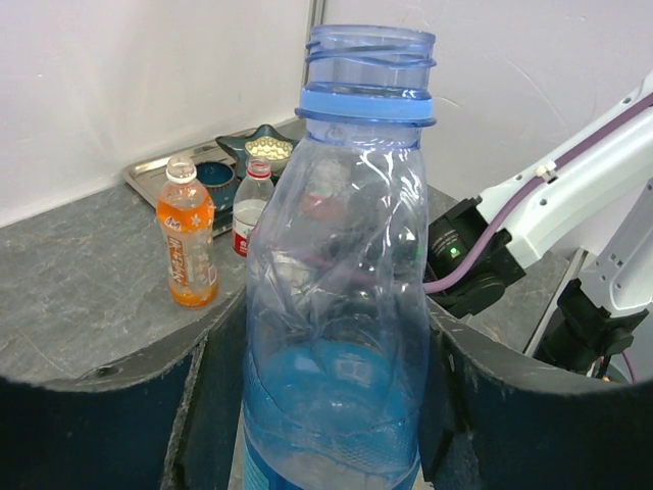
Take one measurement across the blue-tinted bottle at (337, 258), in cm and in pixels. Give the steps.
Real size ≈ 4.8 cm
Edge pixels: (247, 255), (425, 261)
Size in the image = √((425 - 247)² + (261 - 255)²) = 178 px
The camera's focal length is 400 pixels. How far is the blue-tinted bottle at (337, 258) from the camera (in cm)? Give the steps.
Distance from the camera = focal length × real size / size in the image = 400 × 4.8 / 178 = 10.8 cm
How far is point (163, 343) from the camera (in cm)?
9.3
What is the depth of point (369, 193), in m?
0.096
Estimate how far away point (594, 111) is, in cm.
67.4
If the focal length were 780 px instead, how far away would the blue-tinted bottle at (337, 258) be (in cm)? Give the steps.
Distance from the camera = focal length × real size / size in the image = 780 × 4.8 / 178 = 21.0 cm
